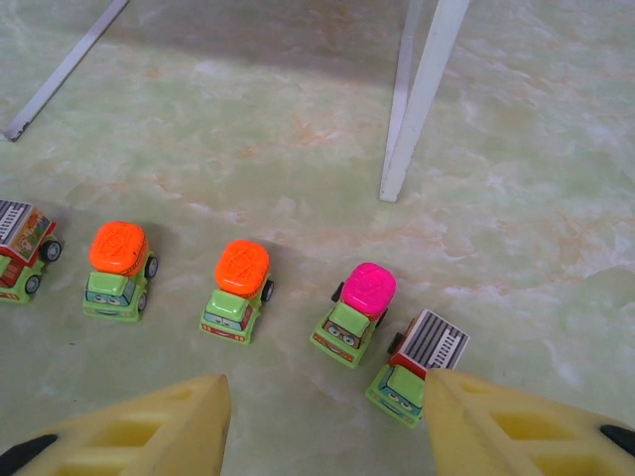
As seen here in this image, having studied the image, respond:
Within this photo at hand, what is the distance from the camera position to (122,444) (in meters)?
0.068

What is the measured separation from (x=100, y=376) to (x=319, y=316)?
123 millimetres

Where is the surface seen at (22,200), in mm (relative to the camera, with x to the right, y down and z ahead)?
(-200, -26, 257)

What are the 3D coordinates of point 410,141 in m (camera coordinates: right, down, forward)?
(0.051, -0.055, 0.219)

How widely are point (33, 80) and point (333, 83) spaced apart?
0.819 ft

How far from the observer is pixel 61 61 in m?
0.329

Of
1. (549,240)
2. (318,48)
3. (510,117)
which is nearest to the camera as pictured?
(549,240)

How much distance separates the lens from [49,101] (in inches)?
12.01

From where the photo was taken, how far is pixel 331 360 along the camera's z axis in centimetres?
21.7

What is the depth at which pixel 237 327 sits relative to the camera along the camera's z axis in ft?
0.669

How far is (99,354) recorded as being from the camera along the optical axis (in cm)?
21.0

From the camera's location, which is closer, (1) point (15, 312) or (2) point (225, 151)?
(1) point (15, 312)

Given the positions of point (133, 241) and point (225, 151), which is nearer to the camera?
point (133, 241)

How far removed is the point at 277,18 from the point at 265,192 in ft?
0.708

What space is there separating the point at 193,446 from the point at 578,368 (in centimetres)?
23.4

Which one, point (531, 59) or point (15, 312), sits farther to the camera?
point (531, 59)

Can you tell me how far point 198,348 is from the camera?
21.5 cm

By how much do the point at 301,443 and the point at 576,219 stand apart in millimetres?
242

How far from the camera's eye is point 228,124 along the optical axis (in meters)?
0.304

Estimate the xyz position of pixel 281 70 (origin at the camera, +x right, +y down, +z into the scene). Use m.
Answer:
(-0.034, -0.148, 0.340)

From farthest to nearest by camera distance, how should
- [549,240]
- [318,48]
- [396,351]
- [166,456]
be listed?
1. [318,48]
2. [549,240]
3. [396,351]
4. [166,456]

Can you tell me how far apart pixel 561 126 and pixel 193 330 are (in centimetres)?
33.2

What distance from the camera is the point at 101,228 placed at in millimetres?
211
